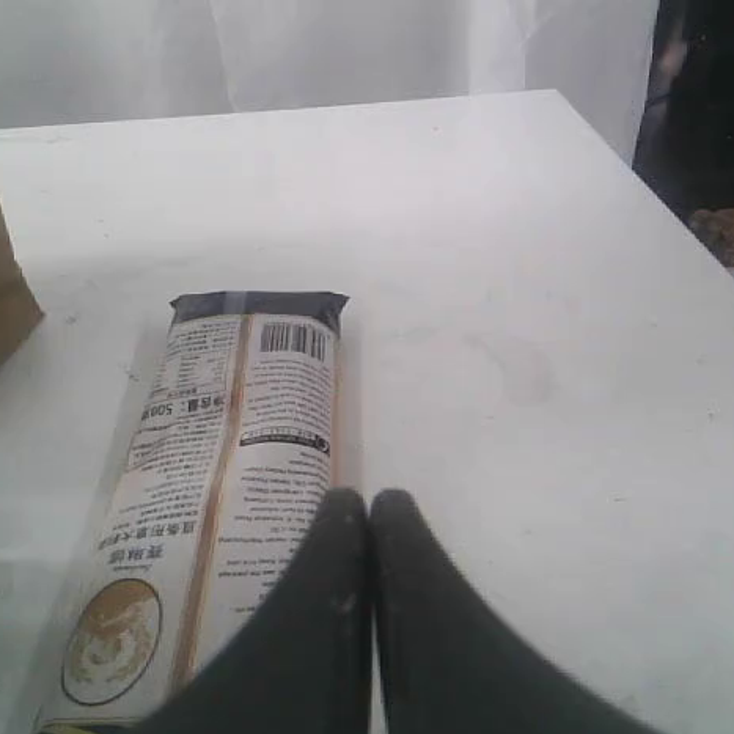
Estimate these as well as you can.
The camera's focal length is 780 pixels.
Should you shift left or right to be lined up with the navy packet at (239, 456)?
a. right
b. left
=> b.
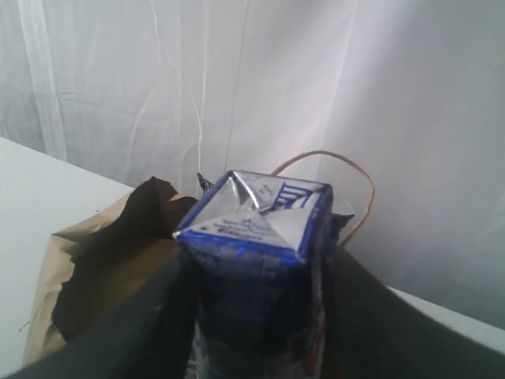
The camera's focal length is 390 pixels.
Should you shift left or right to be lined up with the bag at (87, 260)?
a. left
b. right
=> a.
